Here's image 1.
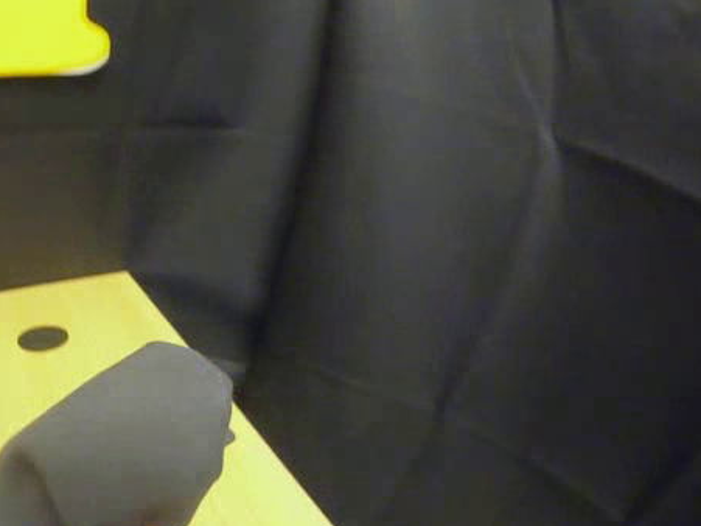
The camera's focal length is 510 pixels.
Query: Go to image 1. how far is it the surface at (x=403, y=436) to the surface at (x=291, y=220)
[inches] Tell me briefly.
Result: Straight line: 12.3 inches.
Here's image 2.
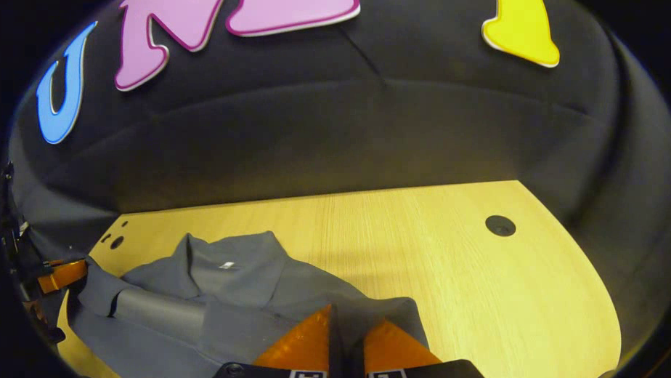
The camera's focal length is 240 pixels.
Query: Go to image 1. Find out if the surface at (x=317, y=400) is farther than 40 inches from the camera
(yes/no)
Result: No
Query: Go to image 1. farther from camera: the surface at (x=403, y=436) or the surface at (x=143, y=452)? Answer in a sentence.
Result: It's the surface at (x=403, y=436).
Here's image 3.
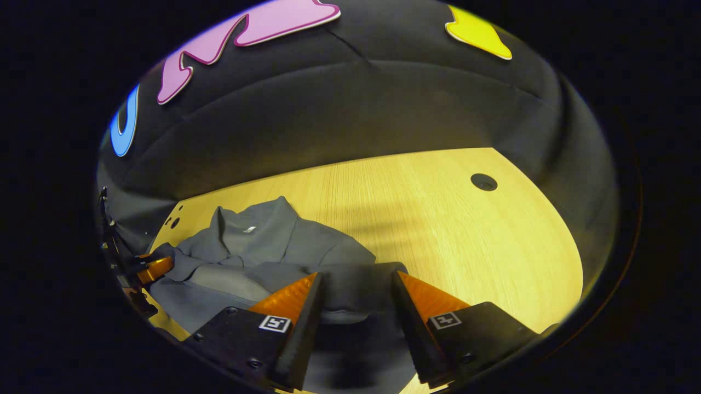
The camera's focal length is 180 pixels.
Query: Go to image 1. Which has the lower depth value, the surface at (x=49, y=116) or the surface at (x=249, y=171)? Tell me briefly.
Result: The surface at (x=49, y=116).
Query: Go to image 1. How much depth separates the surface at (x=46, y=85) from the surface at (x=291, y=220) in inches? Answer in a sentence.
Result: My estimate is 8.6 inches.
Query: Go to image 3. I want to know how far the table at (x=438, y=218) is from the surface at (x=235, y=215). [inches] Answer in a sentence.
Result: My estimate is 14.1 inches.
